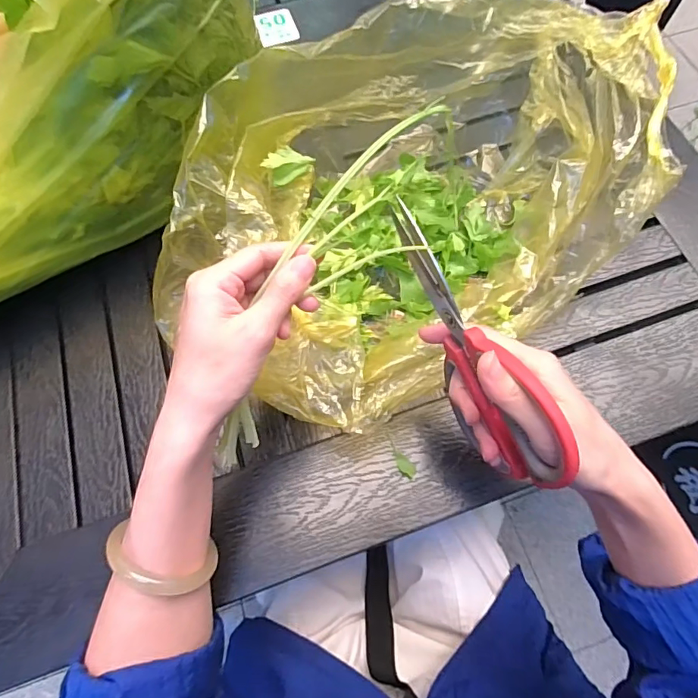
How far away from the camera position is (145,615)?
0.293 meters

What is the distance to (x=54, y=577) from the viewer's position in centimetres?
37.4

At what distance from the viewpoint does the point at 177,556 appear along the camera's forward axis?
0.293 meters

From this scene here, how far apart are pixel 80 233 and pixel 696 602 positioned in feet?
1.687

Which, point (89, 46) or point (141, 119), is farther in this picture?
point (141, 119)

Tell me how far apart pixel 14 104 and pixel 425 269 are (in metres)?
0.282

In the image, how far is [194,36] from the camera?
339mm

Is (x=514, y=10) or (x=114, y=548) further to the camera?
(x=514, y=10)

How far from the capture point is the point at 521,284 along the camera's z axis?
1.274ft

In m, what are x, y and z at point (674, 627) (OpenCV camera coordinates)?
(0.195, 0.167, 0.292)

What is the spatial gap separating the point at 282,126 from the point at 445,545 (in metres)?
0.478

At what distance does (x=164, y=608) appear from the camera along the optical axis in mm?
298

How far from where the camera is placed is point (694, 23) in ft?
4.877

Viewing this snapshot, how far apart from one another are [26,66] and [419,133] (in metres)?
0.334

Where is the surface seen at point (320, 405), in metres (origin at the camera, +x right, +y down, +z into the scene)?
(-0.019, 0.038, 0.337)

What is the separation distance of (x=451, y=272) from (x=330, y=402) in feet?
0.551

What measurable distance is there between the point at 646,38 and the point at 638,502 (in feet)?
1.136

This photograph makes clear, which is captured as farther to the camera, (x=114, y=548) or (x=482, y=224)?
(x=482, y=224)

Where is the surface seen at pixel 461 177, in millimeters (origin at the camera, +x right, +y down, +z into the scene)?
(113, -172, 469)

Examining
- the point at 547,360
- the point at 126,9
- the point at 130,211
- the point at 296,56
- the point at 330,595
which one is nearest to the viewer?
the point at 547,360

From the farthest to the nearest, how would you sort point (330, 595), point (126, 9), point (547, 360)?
point (330, 595) → point (126, 9) → point (547, 360)

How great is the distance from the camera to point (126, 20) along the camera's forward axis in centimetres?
30.7

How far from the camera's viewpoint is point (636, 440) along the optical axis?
38.7cm
